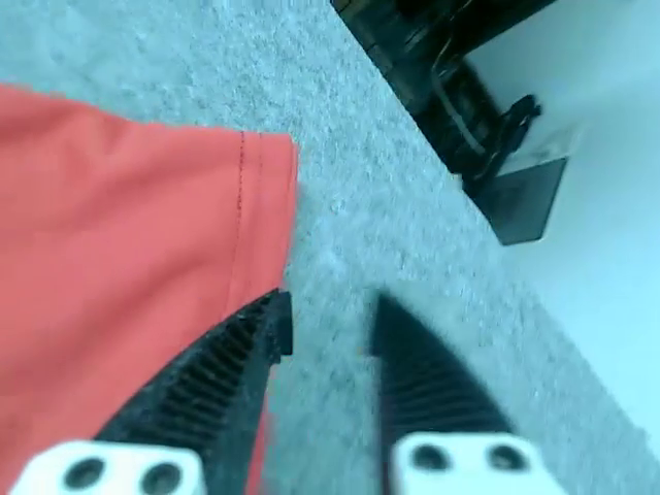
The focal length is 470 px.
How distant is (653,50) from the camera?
3.169 feet

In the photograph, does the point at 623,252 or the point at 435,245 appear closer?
the point at 435,245

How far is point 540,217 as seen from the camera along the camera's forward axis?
2.879 feet

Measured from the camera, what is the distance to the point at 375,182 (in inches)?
9.96

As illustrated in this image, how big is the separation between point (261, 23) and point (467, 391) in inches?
8.13

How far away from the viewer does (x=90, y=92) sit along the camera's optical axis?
7.31 inches

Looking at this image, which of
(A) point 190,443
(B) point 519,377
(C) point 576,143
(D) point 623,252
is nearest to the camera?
(A) point 190,443

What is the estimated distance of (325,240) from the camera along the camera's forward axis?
229 mm

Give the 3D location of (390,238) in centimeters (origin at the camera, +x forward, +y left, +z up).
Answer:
(25.1, -3.5, 0.1)

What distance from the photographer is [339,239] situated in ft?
0.765

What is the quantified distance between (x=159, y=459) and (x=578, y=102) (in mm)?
1243

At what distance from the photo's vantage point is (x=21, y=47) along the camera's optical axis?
17.8cm

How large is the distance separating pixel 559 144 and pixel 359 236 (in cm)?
94.6

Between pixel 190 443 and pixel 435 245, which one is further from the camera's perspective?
pixel 435 245

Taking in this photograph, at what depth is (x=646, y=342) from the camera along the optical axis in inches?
23.22

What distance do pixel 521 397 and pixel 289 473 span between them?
0.158m

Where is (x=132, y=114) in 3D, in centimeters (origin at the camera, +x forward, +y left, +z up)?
(19.3, 7.8, 5.1)

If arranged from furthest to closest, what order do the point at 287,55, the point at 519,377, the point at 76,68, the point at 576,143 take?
the point at 576,143 → the point at 519,377 → the point at 287,55 → the point at 76,68

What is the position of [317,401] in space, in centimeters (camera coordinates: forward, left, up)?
(20.8, 0.3, -7.2)

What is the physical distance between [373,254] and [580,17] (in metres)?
1.059

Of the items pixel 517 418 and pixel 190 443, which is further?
pixel 517 418

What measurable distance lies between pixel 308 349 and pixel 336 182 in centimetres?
8.5

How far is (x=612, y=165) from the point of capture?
0.867 m
